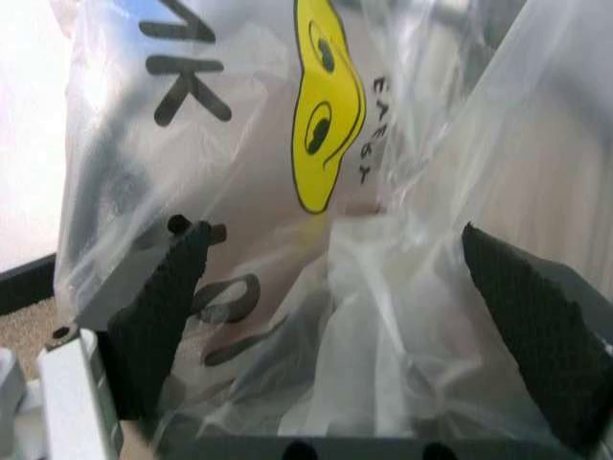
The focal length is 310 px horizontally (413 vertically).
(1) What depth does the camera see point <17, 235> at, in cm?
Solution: 39 cm.
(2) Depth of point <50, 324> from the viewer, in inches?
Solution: 16 in.
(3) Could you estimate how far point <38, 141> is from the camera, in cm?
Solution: 35 cm.
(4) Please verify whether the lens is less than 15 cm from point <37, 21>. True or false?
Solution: False.
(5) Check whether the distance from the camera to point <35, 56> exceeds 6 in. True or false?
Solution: True.
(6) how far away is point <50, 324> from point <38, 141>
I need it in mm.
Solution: 182 mm.
